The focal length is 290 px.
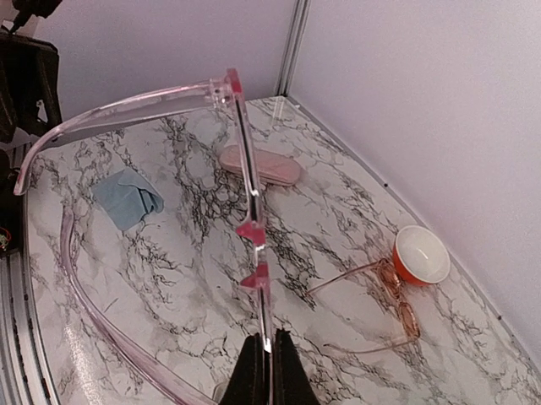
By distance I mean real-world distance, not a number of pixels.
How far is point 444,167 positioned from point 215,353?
53.6cm

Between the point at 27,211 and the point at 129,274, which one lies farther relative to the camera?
the point at 27,211

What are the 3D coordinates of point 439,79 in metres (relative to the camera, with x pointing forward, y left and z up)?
(0.464, -0.342, 0.235)

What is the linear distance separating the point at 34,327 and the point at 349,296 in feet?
1.590

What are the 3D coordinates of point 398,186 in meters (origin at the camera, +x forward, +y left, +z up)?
(0.631, -0.315, 0.032)

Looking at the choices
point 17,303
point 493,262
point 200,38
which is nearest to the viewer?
point 17,303

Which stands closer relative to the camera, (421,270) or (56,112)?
(56,112)

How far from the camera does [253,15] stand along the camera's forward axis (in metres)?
0.652

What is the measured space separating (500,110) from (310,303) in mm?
467

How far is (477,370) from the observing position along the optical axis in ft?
1.153

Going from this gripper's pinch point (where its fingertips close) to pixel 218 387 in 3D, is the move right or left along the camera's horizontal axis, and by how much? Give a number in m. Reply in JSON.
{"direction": "left", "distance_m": 0.057}

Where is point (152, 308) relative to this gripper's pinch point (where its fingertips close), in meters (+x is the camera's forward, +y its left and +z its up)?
(0.273, 0.155, -0.098)

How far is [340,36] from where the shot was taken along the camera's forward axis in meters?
0.632

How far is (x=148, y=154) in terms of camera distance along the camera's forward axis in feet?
1.876

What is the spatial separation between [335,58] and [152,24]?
1.483 ft

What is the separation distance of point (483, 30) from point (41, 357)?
862 millimetres

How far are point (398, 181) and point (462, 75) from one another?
28.7 cm

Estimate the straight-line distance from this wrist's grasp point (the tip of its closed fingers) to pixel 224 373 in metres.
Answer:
0.292

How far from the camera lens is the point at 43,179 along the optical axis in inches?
18.84

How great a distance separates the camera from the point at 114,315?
13.69 inches

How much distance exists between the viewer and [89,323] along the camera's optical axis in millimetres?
330

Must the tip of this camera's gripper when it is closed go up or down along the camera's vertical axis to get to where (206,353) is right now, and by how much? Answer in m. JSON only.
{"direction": "down", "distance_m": 0.148}

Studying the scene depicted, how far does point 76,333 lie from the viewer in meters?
0.315

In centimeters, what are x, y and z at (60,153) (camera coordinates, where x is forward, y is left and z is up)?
(53.3, 44.9, 10.3)

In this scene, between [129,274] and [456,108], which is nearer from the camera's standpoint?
[129,274]

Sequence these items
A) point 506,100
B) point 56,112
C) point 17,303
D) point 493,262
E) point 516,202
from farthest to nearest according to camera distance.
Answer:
point 493,262 → point 516,202 → point 506,100 → point 17,303 → point 56,112

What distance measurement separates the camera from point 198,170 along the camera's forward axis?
0.562 meters
